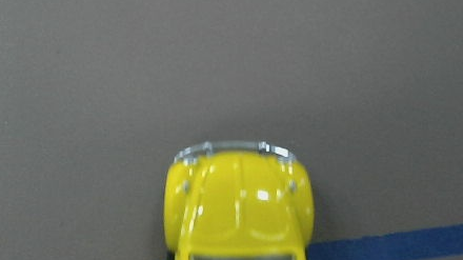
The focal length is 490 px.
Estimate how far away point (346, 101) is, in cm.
18.8
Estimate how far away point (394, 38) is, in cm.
19.8
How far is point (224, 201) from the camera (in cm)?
14.0
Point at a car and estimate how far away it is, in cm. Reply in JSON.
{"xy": [237, 196], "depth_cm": 14.1}
